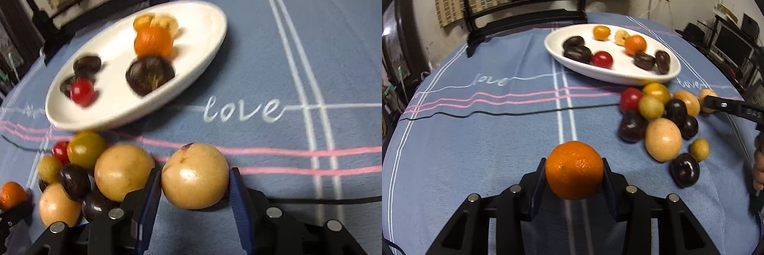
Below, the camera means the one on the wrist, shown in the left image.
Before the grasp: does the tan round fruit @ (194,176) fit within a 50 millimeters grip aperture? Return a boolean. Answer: true
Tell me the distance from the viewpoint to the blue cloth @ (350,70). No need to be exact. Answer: The blue cloth @ (350,70) sits about 143 millimeters away.
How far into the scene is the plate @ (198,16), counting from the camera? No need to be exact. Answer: Close to 260 millimeters.
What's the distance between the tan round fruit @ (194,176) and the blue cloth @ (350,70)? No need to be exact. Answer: 162 millimeters
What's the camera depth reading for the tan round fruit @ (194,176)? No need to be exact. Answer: That's 107 millimeters.
